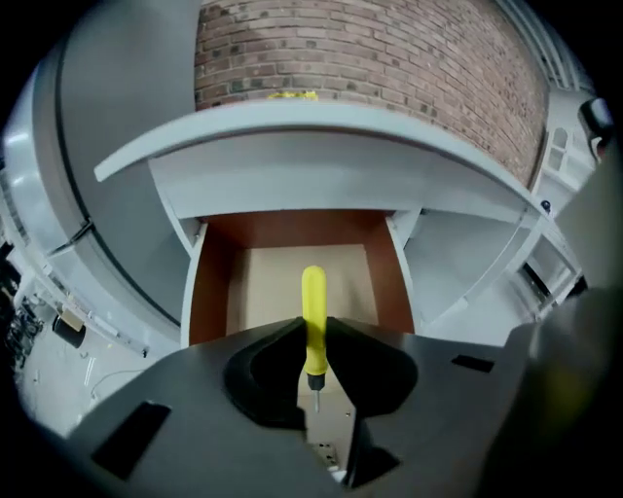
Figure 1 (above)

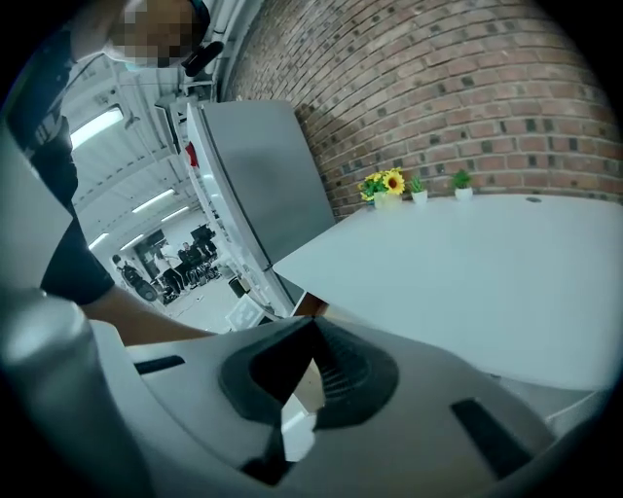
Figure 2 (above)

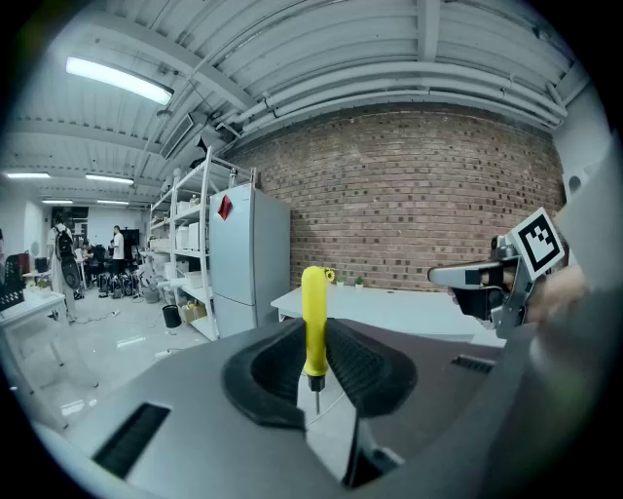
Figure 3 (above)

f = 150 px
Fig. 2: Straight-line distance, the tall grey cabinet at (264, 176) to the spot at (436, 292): 703 millimeters.
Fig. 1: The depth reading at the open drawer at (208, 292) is 185 millimeters.
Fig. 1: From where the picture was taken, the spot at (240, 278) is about 256 millimeters away.
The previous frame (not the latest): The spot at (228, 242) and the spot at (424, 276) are 1128 millimeters apart.
